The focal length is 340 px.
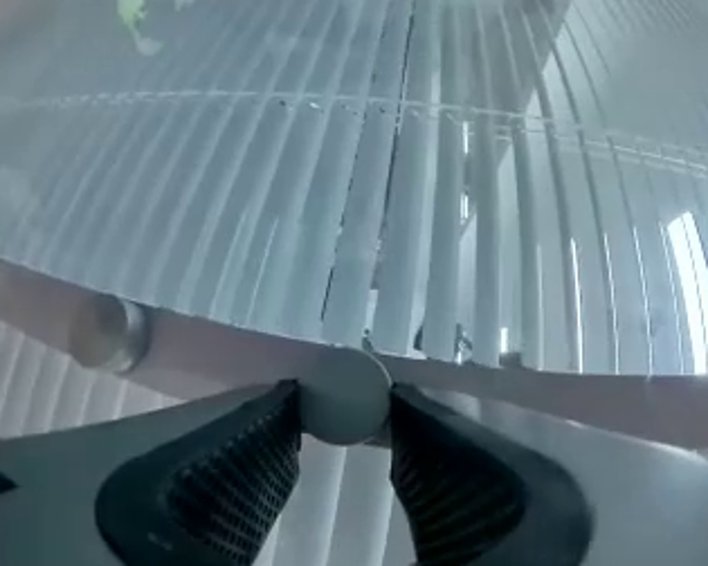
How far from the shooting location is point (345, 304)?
0.147 metres

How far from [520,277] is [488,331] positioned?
30 millimetres

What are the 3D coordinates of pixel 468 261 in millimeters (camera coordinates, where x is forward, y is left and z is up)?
(153, -53, 9)

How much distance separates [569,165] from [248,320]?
0.190 m

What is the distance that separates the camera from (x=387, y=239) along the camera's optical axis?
15.9 cm

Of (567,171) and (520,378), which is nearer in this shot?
(520,378)

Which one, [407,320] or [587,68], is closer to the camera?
[407,320]

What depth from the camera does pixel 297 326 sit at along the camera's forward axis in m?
0.144

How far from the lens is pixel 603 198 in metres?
0.158

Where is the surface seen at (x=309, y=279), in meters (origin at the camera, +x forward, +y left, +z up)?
(0.151, 0.020, 0.001)

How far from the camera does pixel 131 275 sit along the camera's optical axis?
15.5cm

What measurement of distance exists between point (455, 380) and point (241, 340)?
8.3 cm

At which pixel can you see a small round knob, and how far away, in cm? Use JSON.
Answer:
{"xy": [345, 387], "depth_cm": 12.0}

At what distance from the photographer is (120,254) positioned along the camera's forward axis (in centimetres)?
15.9

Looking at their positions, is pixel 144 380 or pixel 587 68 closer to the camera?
pixel 144 380

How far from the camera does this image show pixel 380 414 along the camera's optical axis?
0.118m

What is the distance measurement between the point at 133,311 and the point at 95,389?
4.2 centimetres

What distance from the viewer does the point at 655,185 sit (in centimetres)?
15.9
